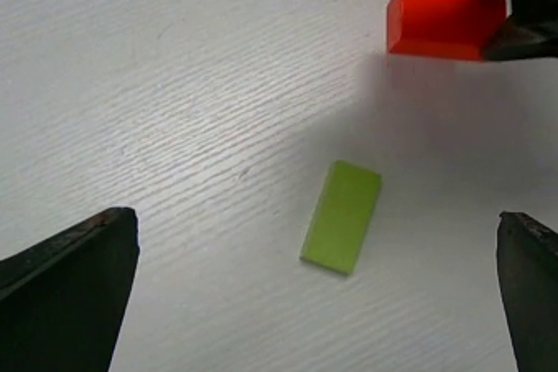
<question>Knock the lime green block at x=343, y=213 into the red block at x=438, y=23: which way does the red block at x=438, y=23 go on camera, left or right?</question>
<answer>right</answer>
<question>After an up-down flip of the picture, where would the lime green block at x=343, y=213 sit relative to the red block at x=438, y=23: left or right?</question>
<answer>left</answer>
